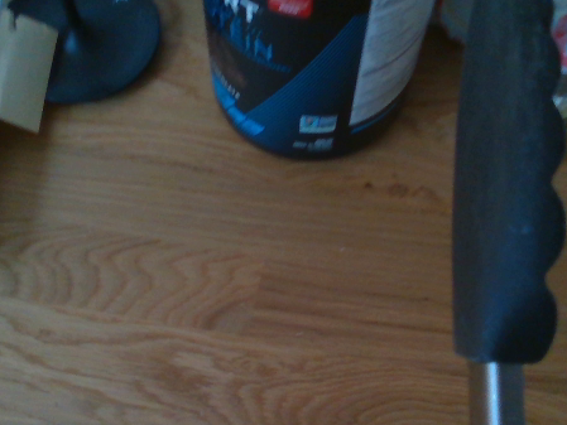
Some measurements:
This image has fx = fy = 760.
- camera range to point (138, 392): 43.2 cm.
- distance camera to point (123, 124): 49.7 cm.
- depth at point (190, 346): 44.3 cm.
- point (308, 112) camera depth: 41.5 cm.
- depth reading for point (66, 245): 46.3 cm.
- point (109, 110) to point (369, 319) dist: 21.5 cm.
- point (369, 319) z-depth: 45.1 cm.
